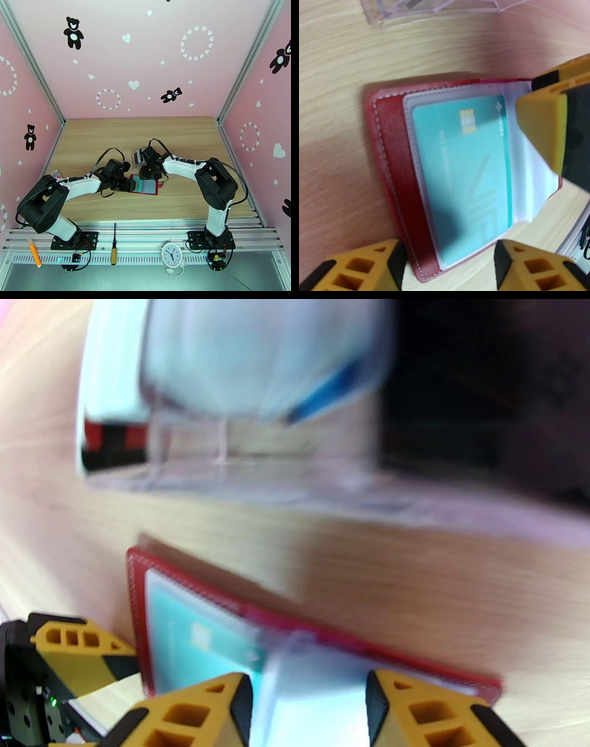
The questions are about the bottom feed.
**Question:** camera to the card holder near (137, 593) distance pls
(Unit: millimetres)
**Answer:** 120 millimetres

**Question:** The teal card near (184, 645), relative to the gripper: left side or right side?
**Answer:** left

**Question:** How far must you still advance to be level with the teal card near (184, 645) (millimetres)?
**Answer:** 22 millimetres

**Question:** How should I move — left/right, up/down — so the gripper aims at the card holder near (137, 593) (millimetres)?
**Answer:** 76 millimetres to the left, 5 millimetres up

